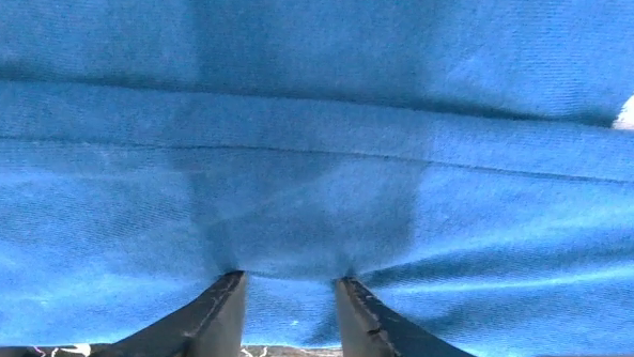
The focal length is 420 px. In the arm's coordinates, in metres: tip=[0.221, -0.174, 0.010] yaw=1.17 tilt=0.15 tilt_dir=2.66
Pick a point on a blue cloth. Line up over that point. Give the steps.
Blue cloth: pixel (167, 127)
Going straight down, the gripper lands at: (288, 281)
Error right in the image ≈ -0.029 m
Error up in the image ≈ 0.065 m
Image right, in the arm's axes = (cos(yaw), sin(yaw)) = (cos(1.17), sin(1.17)) = (0.390, 0.921)
Image up, in the arm's axes = (-sin(yaw), cos(yaw)) = (-0.921, 0.390)
Move = error right × image right + error up × image up = -0.029 × (0.390, 0.921) + 0.065 × (-0.921, 0.390) = (-0.071, -0.001) m
Target = tip + move = (0.221, -0.174) + (-0.071, -0.001) = (0.150, -0.175) m
Length of the move = √((-0.071)² + (-0.001)²) = 0.071 m
Lined up already (within 0.02 m)? 0.071 ≥ 0.02, so no
